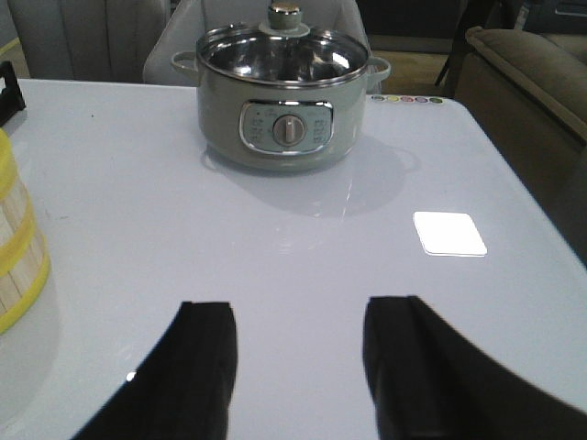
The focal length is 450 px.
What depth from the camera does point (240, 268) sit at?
484 mm

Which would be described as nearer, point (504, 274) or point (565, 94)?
point (504, 274)

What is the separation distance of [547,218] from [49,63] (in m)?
1.427

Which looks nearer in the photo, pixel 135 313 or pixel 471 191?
pixel 135 313

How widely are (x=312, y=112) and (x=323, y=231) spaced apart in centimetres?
14.9

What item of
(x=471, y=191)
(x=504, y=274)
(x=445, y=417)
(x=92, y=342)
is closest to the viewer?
(x=445, y=417)

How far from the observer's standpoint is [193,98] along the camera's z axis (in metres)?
0.821

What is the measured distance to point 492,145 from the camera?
753mm

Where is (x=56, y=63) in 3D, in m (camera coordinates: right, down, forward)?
(-0.728, -0.453, 1.417)

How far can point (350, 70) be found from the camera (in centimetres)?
62.8

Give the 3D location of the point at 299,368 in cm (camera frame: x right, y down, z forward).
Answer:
(0.8, 13.8, 39.4)

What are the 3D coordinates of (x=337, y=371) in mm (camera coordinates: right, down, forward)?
(40, 141, 394)

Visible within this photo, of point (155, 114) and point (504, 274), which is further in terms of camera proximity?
point (155, 114)

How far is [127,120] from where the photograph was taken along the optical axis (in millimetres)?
741

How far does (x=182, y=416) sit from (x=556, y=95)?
4.484ft

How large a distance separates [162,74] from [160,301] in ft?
1.976

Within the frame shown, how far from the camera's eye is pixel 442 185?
650 mm

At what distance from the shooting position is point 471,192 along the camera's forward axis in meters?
0.640

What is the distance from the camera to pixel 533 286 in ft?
1.651

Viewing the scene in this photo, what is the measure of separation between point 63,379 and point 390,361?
14.82 inches

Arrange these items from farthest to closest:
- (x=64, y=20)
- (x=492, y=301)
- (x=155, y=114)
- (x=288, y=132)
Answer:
(x=64, y=20), (x=155, y=114), (x=288, y=132), (x=492, y=301)

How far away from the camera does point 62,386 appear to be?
37.6 cm

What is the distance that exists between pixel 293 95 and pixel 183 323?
1.568 ft
